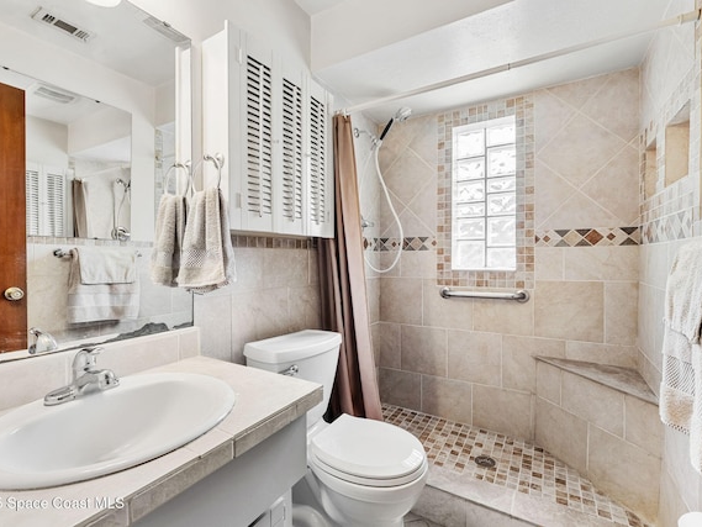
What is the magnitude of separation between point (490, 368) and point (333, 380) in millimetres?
1004

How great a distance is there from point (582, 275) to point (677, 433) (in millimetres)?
851

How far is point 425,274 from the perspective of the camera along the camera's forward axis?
7.55 ft

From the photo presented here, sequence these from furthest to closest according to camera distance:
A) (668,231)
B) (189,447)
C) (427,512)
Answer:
1. (427,512)
2. (668,231)
3. (189,447)

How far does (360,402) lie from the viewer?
190cm

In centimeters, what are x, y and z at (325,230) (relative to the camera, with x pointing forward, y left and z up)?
(173, 13, 17)

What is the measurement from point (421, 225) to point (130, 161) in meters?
1.69

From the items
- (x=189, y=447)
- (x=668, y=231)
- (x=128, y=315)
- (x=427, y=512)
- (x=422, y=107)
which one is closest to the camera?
(x=189, y=447)

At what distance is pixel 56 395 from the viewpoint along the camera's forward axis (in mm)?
812

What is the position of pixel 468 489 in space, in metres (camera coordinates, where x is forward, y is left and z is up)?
(1.53, -0.53, -1.01)

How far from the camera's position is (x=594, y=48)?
158cm

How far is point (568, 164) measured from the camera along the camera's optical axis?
74.4 inches

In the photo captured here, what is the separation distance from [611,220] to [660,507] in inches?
50.8

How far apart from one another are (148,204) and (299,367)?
0.84 m

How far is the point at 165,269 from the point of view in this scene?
1.14 m

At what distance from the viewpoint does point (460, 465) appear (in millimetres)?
1726

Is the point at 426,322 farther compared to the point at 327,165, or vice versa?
the point at 426,322

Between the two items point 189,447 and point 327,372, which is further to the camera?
point 327,372

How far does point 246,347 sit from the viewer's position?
4.69 ft

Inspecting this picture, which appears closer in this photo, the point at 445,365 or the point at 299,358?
the point at 299,358

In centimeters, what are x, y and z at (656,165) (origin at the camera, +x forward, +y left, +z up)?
(154, -138, 44)

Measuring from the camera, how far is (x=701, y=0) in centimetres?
110

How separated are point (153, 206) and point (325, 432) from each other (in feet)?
3.57
